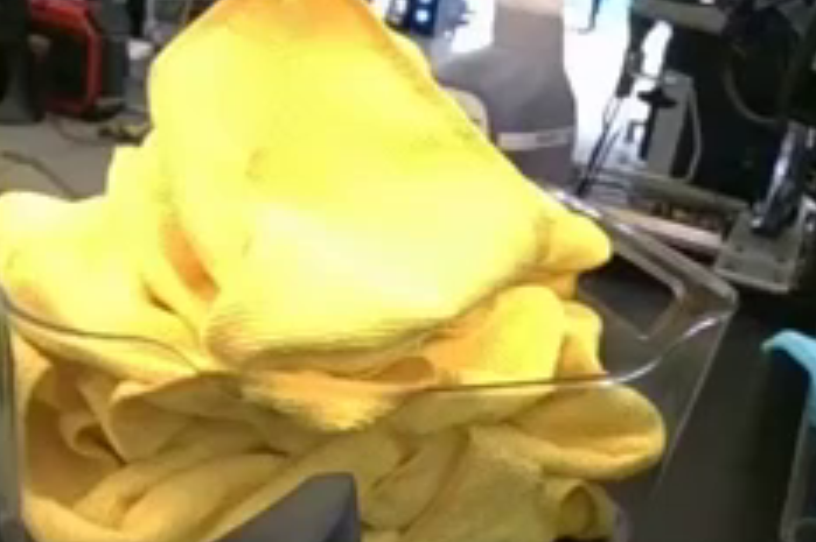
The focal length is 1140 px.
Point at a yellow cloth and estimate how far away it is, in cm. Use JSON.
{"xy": [302, 316], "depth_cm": 29.5}
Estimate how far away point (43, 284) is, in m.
0.319
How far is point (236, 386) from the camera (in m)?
0.300
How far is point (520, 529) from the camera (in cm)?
40.7
